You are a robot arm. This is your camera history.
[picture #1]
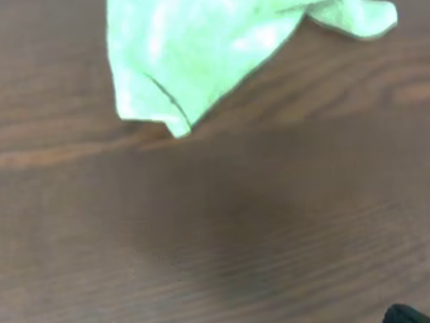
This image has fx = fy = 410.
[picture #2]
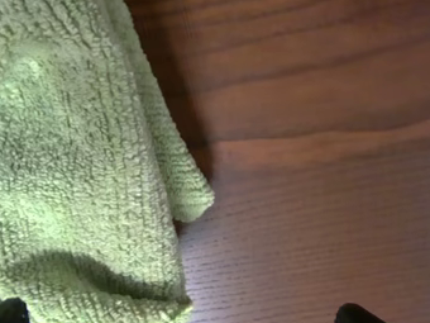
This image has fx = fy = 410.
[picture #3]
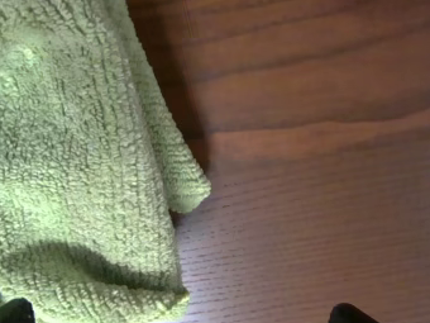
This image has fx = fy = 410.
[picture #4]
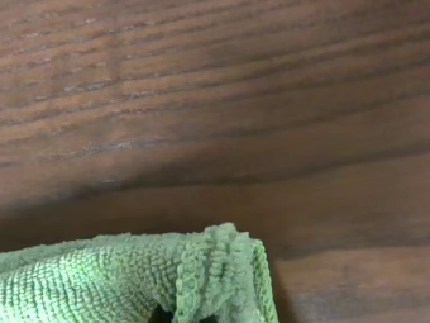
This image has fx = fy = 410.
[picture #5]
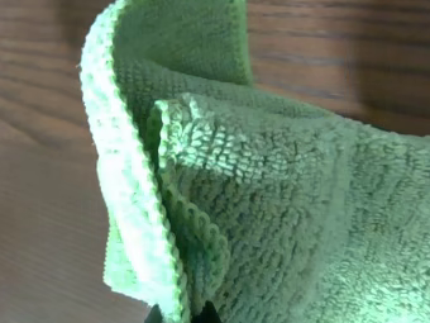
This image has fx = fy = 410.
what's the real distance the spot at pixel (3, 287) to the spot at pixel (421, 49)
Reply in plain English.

Approximately 298 mm.

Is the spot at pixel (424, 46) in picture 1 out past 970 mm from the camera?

no

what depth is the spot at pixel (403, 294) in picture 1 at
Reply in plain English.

It's about 287 mm away.

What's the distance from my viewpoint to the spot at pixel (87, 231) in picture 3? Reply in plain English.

146 mm from the camera.

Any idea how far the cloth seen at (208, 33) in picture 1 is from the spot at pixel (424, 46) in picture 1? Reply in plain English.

roughly 210 mm

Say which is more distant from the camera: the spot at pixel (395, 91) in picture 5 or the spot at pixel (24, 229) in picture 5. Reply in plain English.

I'd go with the spot at pixel (24, 229) in picture 5.

